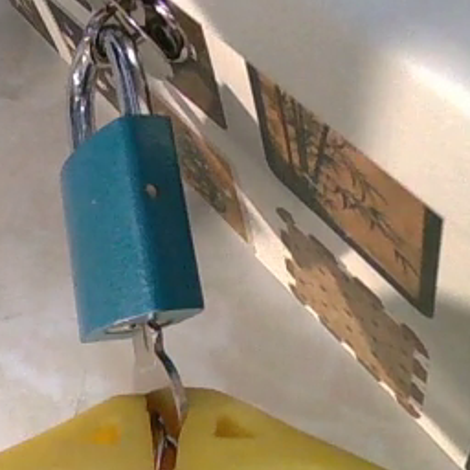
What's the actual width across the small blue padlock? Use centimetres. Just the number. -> 1.5
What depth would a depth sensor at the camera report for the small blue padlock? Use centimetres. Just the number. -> 8.3
